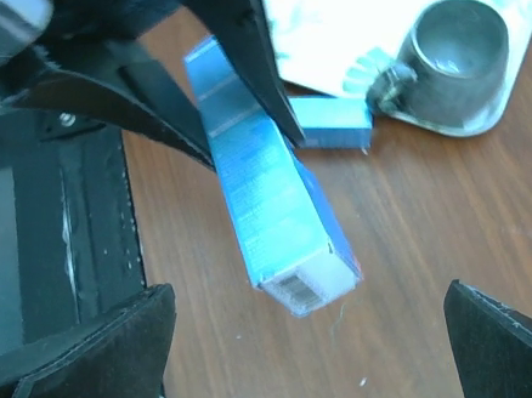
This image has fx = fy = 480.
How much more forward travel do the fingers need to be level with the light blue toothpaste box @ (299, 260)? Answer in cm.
Around 2.0 centimeters.
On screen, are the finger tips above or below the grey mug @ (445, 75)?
Below.
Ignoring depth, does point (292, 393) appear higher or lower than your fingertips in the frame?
Lower.
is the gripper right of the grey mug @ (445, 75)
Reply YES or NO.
NO.
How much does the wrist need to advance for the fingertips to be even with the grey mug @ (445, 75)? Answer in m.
Around 0.261 meters.
